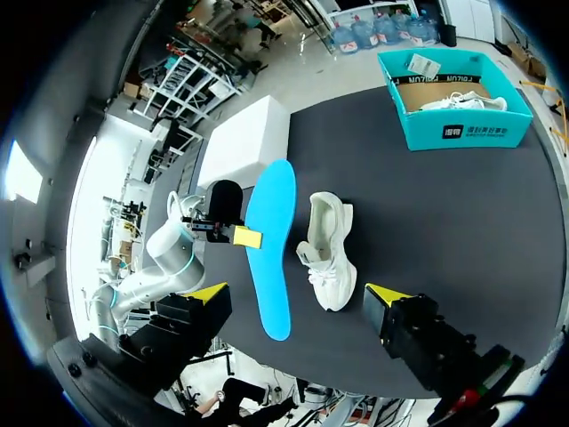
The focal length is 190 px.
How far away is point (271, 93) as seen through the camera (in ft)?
7.262

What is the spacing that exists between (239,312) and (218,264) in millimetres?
237

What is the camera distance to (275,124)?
59.3 cm

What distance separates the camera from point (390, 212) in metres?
0.425

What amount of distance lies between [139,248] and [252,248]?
13.764ft

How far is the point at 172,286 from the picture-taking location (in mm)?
384

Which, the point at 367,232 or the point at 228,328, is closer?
the point at 367,232

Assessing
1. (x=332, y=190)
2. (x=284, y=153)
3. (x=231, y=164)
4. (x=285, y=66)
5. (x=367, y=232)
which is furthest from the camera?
(x=285, y=66)

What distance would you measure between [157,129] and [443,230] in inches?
155.61

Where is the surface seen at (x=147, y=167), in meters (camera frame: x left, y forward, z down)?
(2.982, 2.704, -1.015)

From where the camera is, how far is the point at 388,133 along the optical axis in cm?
46.2

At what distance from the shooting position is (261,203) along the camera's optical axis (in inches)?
10.37

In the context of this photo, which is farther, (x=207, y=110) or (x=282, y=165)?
(x=207, y=110)

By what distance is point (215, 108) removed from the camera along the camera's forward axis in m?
3.288

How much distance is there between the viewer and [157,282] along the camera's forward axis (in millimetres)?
375

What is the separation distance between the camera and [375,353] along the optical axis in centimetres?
35.5

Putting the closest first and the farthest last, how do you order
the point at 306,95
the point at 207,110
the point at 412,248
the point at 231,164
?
1. the point at 412,248
2. the point at 231,164
3. the point at 306,95
4. the point at 207,110

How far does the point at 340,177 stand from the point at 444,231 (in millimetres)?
326

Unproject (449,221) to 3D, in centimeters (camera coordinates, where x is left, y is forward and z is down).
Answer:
(-35.8, 33.5, 0.7)

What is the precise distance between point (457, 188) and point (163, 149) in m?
3.664

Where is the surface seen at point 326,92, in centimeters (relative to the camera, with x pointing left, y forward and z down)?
(-31.0, 166.1, -135.2)

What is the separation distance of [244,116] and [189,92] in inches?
155.52

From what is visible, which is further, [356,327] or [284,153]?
[284,153]
